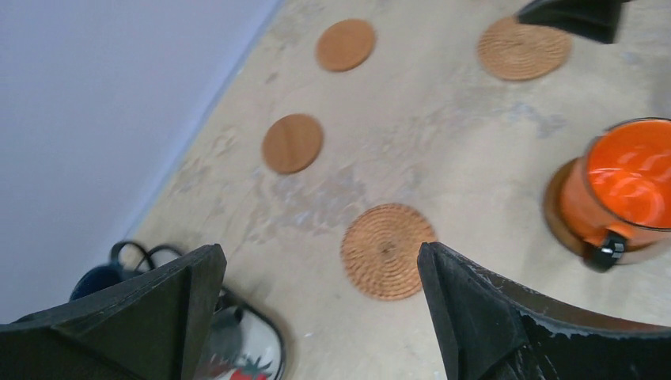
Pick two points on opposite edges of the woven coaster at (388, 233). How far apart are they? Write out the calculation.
Physical size ≈ 10.7 cm
Edge pixels: (372, 296), (399, 204)
Apparent size = √((399 − 372)² + (296 − 204)²) = 96 px
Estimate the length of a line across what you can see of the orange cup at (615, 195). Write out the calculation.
Physical size ≈ 10.5 cm
Edge pixels: (615, 126), (615, 263)
Apparent size = 263 − 126 = 137 px
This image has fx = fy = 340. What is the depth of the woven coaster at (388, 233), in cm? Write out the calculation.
Distance from the camera = focal length × physical size / apparent size = 340 × 10.7 / 96 = 37.9 cm
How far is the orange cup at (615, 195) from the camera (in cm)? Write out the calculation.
Distance from the camera = focal length × physical size / apparent size = 340 × 10.5 / 137 = 26.1 cm
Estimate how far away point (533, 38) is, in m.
0.403
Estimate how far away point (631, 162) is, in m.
0.274
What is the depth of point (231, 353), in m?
0.379
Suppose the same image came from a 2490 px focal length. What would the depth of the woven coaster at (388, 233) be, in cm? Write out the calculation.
Distance from the camera = focal length × physical size / apparent size = 2490 × 10.7 / 96 = 277.5 cm
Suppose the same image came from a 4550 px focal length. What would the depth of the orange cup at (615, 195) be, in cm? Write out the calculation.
Distance from the camera = focal length × physical size / apparent size = 4550 × 10.5 / 137 = 348.7 cm
